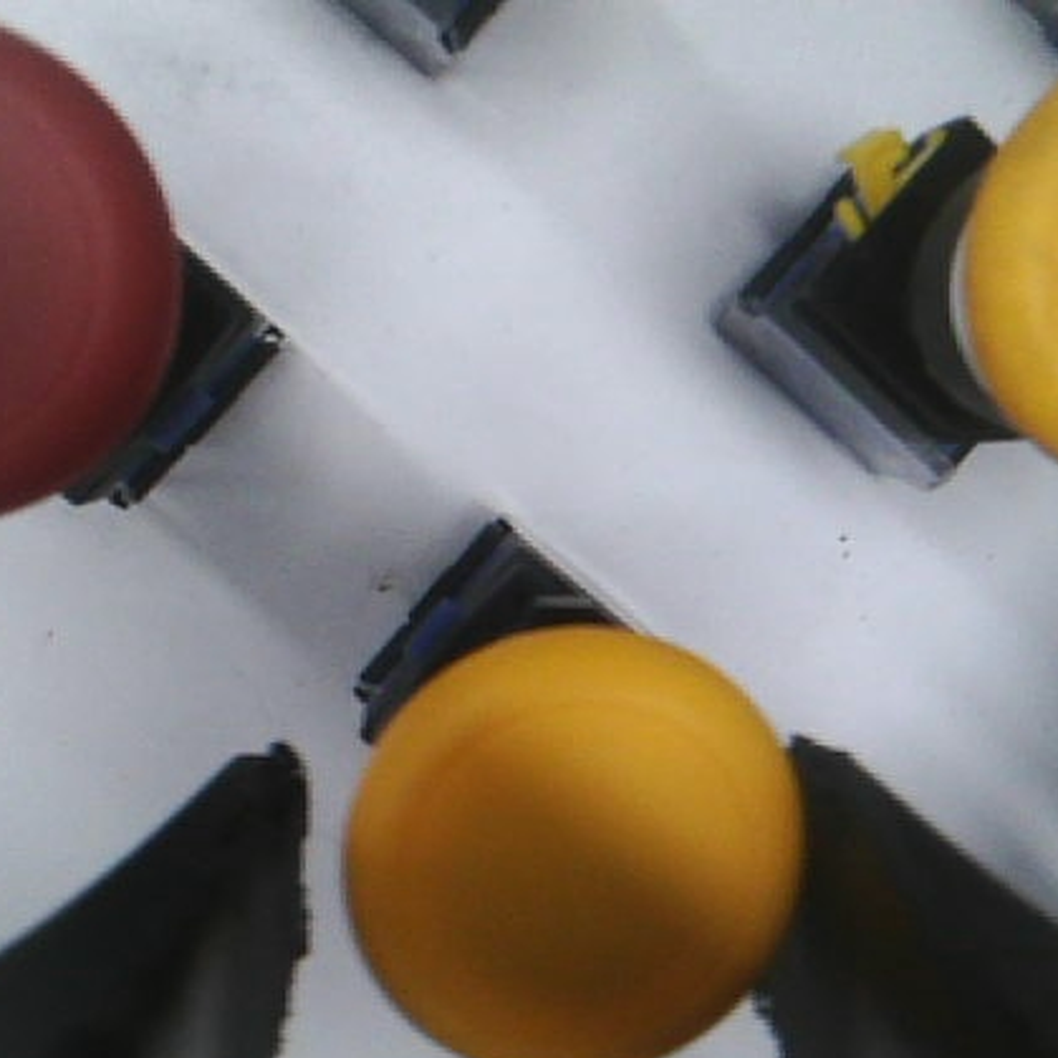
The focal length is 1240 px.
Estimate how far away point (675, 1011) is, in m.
0.10
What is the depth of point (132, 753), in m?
0.17
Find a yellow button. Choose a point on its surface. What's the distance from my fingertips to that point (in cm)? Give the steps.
Where the fingertips would meet: pixel (531, 908), depth ≈ 11.6 cm
Yellow button: pixel (574, 834), depth ≈ 10.1 cm
Ahead = object depth − fingertip depth = 10.1 − 11.6 = -1.5 cm
Right of the fingertips ≈ 0.4 cm
Down from the fingertips ≈ -1.0 cm
Distance = √(ahead² + right² + down²) = √((-1.5)² + 0.4² + (-1.0)²) = 1.8 cm
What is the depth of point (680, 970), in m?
0.10
